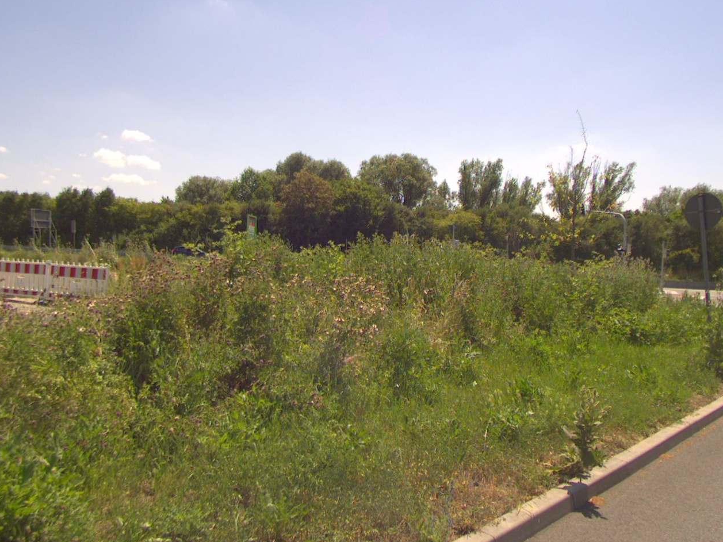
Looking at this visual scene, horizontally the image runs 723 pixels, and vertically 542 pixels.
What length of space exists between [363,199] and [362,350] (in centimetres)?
5801

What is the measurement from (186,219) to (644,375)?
2513 inches

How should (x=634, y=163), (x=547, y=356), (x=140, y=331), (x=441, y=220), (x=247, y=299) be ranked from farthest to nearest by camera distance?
(x=634, y=163) → (x=441, y=220) → (x=547, y=356) → (x=247, y=299) → (x=140, y=331)

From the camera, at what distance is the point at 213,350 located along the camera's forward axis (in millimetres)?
5353

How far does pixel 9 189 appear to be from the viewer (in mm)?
67081

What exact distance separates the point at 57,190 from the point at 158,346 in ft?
236

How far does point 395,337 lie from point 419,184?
70.0 metres

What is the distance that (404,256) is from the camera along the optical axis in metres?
11.2

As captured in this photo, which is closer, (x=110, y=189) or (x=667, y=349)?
(x=667, y=349)

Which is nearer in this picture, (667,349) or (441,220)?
(667,349)

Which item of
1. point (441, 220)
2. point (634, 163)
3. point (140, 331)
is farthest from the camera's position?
point (634, 163)

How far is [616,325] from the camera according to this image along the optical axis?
36.1 ft

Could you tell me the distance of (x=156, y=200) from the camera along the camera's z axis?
6935 centimetres

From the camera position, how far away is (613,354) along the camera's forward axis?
8681 mm

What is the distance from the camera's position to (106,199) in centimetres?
6592

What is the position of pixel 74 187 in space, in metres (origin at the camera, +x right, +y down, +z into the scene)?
(-34.89, -9.76, 66.72)

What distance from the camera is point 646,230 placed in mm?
67294

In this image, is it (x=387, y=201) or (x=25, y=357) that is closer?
(x=25, y=357)

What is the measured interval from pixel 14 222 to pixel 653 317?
72518 mm

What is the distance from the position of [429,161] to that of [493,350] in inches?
2888

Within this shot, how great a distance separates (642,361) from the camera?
802 centimetres

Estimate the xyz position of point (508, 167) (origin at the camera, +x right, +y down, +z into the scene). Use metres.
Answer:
(18.89, -12.97, 76.13)

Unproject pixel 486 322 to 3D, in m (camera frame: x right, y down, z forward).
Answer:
(1.81, 0.72, 8.52)
